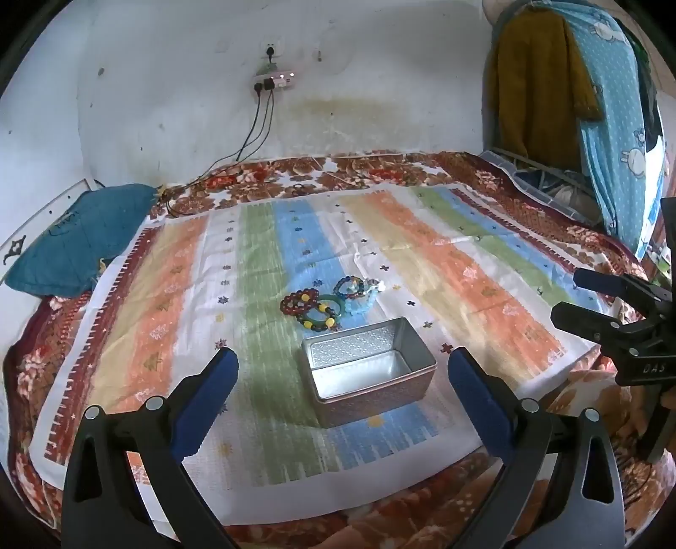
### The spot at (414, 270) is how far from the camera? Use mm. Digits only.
538

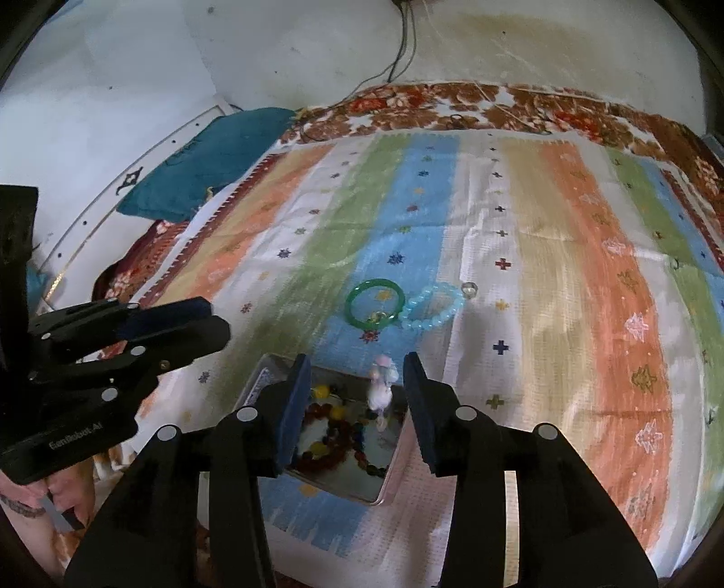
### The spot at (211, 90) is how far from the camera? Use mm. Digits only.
904

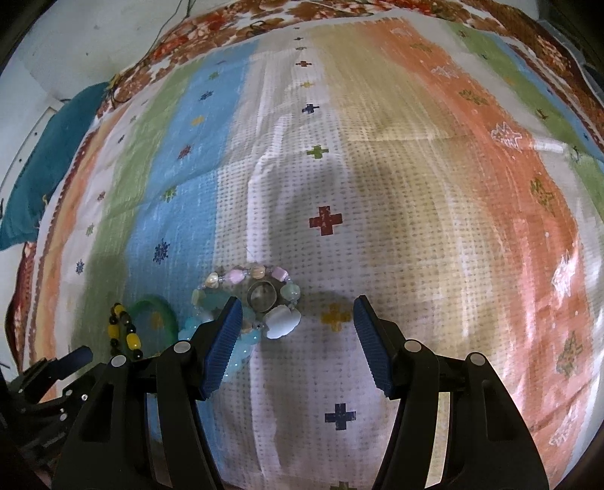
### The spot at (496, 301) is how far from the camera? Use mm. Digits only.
102

